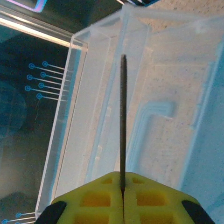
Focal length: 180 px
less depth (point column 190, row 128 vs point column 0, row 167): Point column 190, row 128.
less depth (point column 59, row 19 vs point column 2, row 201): Point column 59, row 19.
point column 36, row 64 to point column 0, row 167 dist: 35.5 cm.
